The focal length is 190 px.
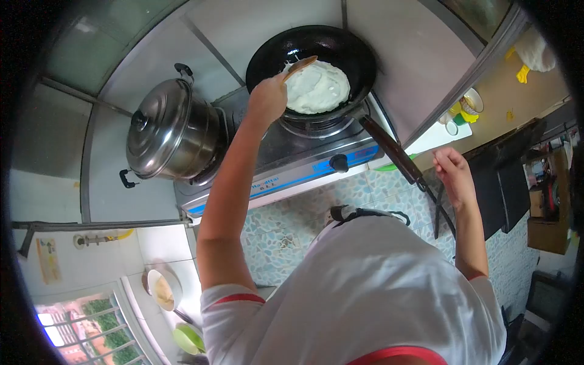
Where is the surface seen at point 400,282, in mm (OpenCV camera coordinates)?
(131, 115, 188)

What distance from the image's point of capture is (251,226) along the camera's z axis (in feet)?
4.576

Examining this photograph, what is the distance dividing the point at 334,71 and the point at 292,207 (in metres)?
1.039

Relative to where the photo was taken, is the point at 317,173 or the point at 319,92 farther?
the point at 317,173

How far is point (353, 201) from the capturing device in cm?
128.4

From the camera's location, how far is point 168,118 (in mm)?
321

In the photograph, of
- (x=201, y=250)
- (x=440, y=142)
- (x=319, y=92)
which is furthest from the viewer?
(x=440, y=142)

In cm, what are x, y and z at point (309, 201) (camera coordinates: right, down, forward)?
(9.7, 8.2, 133.6)

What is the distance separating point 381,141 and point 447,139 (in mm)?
421

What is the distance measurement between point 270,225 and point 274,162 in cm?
94.4

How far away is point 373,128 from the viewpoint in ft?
1.081

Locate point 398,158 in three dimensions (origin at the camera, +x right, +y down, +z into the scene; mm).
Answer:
(188, -58, 304)

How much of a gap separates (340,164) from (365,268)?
0.330 metres

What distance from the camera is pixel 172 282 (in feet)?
1.944

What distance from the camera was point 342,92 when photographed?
43.3cm

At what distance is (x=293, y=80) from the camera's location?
1.531ft

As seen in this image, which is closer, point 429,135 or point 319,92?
point 319,92

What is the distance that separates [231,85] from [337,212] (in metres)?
0.600

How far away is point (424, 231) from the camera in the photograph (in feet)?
3.688

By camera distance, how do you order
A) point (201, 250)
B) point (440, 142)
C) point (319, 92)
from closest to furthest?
point (201, 250) → point (319, 92) → point (440, 142)

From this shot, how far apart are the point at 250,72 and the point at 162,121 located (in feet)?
0.811

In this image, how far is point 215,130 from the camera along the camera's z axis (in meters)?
0.487
